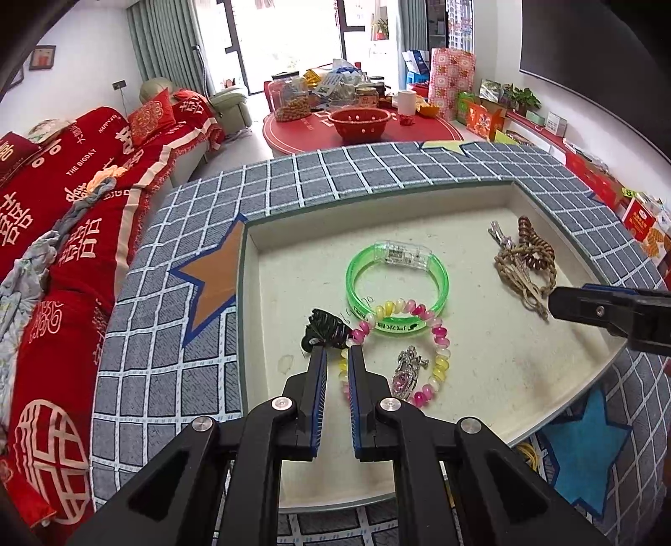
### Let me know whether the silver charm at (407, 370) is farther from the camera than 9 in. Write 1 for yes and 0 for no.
0

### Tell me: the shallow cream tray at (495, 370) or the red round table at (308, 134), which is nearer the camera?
shallow cream tray

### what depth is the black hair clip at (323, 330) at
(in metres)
0.144

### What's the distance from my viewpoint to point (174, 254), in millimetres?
254

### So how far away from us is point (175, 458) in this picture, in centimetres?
4.6

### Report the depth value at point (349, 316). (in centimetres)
18.1

